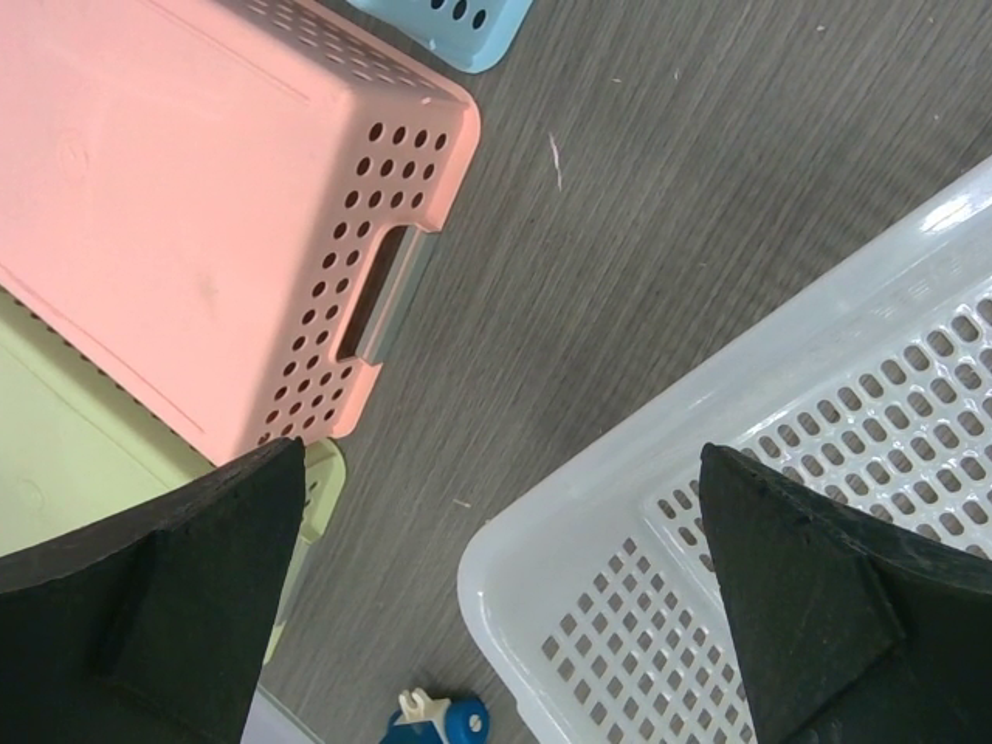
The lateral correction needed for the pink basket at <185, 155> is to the left.
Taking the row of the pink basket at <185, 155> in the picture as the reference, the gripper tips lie below it.
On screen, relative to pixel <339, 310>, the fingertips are lower.
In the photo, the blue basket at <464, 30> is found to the left of the gripper.
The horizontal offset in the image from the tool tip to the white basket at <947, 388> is 17 centimetres to the right.
